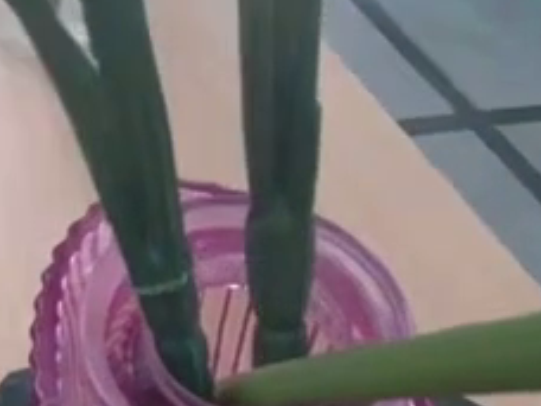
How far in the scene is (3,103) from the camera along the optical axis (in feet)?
0.814

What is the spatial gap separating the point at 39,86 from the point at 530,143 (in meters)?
1.951

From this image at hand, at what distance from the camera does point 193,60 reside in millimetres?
284

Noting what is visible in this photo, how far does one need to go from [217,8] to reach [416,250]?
138mm

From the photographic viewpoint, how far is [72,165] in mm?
231

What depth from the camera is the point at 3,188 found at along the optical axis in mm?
217

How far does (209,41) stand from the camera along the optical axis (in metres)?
0.295

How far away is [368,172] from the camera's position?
256 mm

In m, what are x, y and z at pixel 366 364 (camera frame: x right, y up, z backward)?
(0.008, -0.014, -0.068)

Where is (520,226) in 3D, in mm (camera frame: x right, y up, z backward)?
(550, -59, -1831)

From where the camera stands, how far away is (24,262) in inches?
7.77

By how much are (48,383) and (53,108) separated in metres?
0.178

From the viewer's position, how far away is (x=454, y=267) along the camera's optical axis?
230 millimetres

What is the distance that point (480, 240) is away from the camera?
24.0 centimetres

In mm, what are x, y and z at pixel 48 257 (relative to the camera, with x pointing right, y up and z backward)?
(-60, -14, -200)
